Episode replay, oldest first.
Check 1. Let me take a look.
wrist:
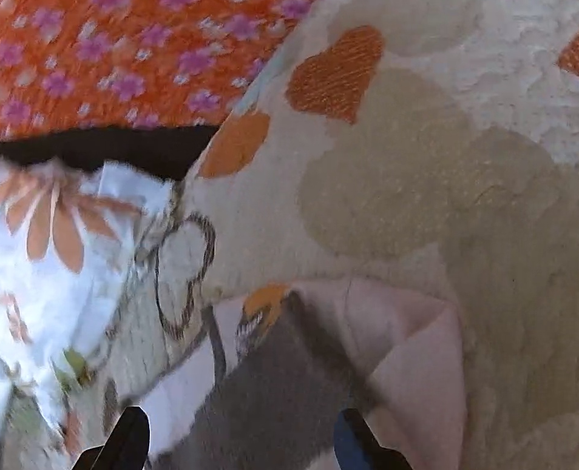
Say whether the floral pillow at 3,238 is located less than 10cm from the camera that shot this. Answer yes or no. no
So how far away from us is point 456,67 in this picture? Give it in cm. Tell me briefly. Measured from the camera, point 456,67 is 17.8cm away.
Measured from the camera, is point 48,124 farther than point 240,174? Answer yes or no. yes
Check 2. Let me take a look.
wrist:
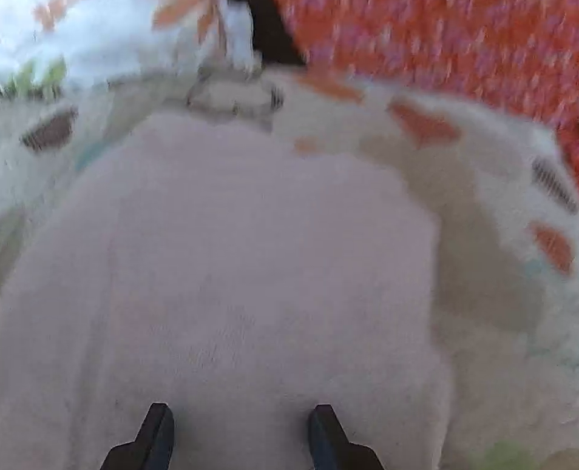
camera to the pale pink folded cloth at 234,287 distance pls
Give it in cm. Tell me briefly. In camera coordinates, the pale pink folded cloth at 234,287 has a depth of 14.7cm.
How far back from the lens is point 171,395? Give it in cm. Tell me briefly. In camera coordinates, point 171,395 has a depth of 11.5cm.
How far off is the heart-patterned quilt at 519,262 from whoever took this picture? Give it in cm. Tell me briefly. In this image, the depth of the heart-patterned quilt at 519,262 is roughly 26.4cm.
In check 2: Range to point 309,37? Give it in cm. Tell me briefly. Seen from the camera, point 309,37 lies at a depth of 47.2cm.
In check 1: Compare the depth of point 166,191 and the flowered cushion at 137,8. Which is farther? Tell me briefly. Comparing the flowered cushion at 137,8 and point 166,191, the more distant object is point 166,191.
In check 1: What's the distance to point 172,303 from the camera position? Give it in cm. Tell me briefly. From where the picture was taken, point 172,303 is about 30.9cm away.
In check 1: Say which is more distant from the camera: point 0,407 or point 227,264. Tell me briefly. Between point 0,407 and point 227,264, the object deeper in the scene is point 0,407.
